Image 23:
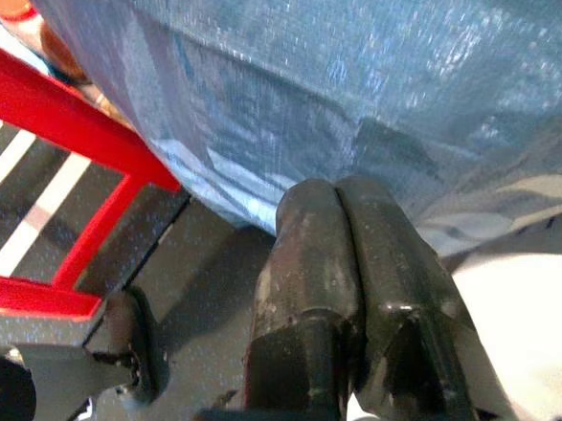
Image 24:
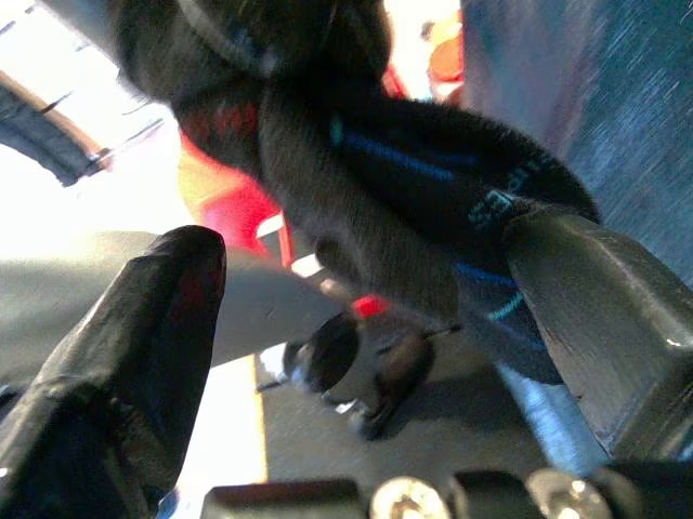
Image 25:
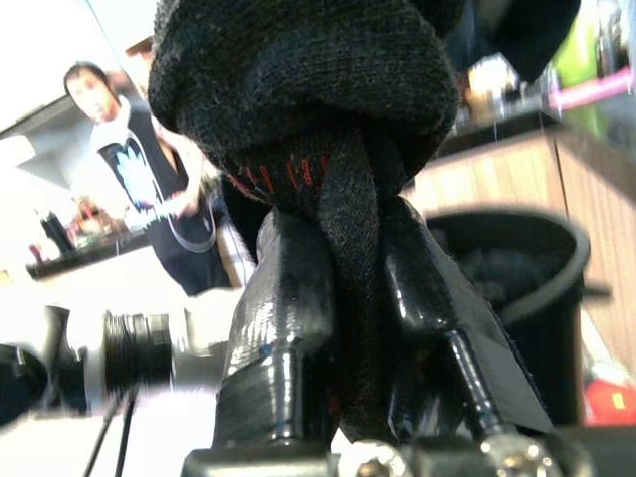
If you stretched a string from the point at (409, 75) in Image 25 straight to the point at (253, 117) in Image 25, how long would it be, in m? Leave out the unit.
0.025

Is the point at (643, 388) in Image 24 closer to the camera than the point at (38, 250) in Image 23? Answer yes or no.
yes

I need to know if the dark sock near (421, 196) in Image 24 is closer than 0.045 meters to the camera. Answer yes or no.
no

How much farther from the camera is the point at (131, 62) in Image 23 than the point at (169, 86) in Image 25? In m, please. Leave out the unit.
0.223

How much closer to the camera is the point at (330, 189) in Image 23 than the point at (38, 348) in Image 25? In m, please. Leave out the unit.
0.153

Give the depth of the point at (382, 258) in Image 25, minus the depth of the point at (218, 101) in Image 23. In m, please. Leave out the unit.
-0.178

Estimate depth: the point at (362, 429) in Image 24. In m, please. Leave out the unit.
0.687

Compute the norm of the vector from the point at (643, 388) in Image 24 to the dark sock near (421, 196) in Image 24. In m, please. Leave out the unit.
0.051

